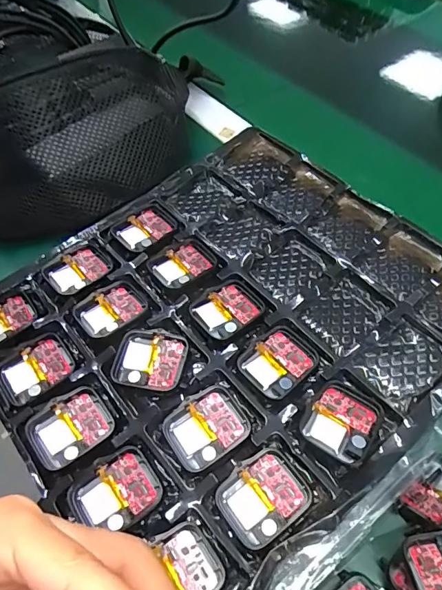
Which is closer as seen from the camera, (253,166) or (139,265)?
(139,265)

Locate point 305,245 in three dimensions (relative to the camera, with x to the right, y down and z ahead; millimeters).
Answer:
(61, -35, 298)

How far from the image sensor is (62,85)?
346 millimetres

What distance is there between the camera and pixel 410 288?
265 mm

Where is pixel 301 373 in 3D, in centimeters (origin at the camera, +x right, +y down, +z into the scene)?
(4.8, 4.7, 23.9)

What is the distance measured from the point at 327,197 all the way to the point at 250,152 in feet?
0.271

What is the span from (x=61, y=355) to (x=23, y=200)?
0.561ft

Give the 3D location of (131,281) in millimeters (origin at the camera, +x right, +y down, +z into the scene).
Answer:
(-60, -8, 285)

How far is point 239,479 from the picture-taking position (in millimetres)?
207

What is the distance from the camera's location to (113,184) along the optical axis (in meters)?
0.374

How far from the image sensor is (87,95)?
1.200 feet

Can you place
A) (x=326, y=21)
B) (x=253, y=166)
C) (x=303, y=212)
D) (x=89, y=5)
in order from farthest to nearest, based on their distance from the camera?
1. (x=326, y=21)
2. (x=89, y=5)
3. (x=253, y=166)
4. (x=303, y=212)

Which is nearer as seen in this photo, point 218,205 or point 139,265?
point 139,265

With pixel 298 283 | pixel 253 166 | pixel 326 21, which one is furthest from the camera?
pixel 326 21

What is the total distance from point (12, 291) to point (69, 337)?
0.059 meters

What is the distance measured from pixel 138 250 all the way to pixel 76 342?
0.077 m

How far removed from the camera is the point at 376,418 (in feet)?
0.708

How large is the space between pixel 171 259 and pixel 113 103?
0.171 metres

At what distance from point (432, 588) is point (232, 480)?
0.358 feet

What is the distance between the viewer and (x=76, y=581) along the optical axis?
0.441ft

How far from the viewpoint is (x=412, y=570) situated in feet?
0.629

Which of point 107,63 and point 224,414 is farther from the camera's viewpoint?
point 107,63

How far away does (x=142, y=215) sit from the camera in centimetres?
31.8
